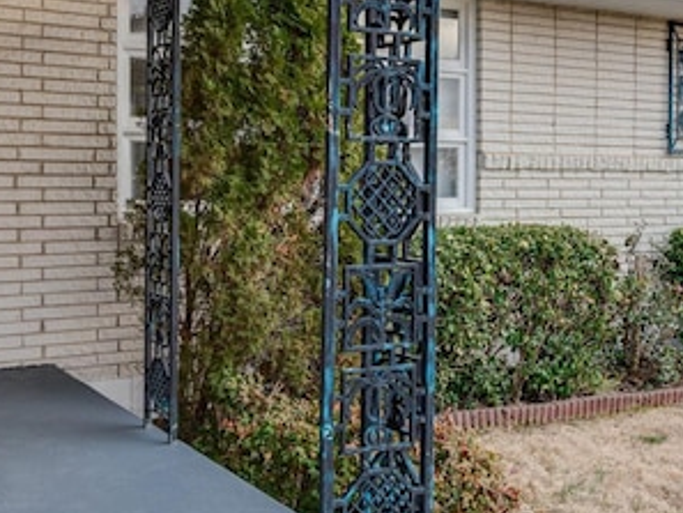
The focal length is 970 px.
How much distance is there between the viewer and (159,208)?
4156 millimetres

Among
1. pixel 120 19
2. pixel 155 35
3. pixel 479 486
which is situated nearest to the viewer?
pixel 479 486

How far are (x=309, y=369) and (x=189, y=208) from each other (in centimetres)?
97

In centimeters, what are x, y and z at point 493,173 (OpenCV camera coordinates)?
(112, -61, 710)

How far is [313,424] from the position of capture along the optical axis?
3783 mm

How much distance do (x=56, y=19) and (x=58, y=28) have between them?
0.05 meters

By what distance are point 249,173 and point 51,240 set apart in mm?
1360

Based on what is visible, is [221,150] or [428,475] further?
[221,150]

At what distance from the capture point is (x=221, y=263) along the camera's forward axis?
454cm

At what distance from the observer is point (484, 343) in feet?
21.3

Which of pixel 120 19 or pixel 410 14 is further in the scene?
pixel 120 19

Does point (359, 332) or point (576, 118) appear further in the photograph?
point (576, 118)

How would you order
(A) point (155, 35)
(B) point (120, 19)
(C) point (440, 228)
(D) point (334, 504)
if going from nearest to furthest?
(D) point (334, 504)
(A) point (155, 35)
(B) point (120, 19)
(C) point (440, 228)

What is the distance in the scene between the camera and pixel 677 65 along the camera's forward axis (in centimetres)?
804

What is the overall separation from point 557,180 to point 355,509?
541 cm

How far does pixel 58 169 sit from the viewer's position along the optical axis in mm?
5267

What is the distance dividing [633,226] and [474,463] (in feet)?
16.7

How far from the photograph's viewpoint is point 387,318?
245 centimetres

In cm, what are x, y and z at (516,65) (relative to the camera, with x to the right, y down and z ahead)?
(130, -142, 715)

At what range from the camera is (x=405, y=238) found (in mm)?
2441

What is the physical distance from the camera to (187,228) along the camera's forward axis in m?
4.54

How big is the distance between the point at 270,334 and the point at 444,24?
334 cm

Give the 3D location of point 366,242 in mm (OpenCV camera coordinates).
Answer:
(62, -35, 2388)
